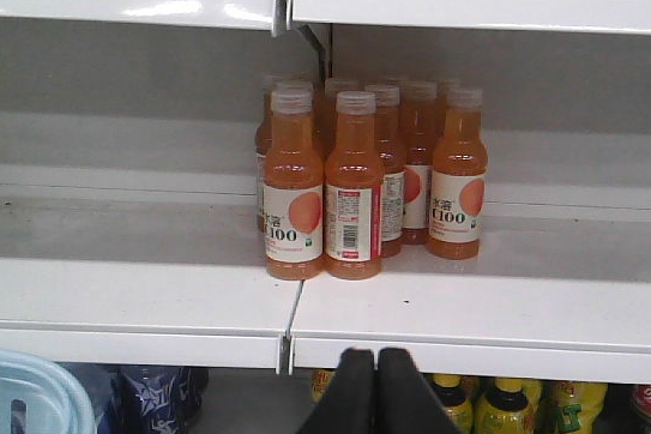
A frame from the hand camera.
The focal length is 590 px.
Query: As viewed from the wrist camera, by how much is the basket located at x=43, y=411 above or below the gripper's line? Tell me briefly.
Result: The basket located at x=43, y=411 is 131 millimetres down.
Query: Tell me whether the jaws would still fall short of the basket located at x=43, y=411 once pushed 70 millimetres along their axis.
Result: Yes.
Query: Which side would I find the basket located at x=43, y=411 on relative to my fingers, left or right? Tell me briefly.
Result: The basket located at x=43, y=411? left.
